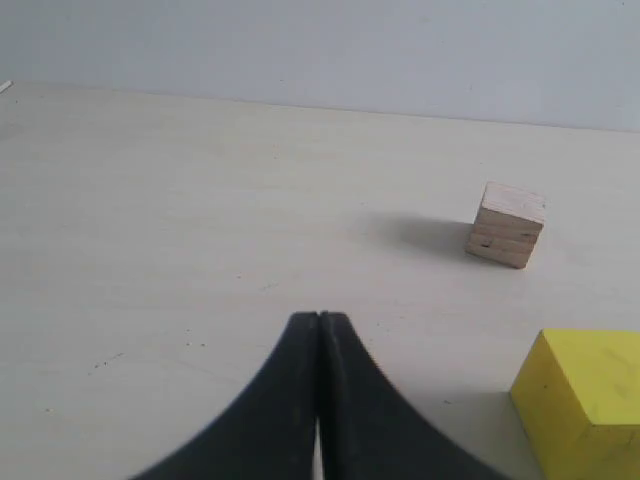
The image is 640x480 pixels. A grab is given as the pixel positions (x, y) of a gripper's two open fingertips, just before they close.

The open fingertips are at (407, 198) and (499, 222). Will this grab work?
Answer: No

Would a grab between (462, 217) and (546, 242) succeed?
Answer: Yes

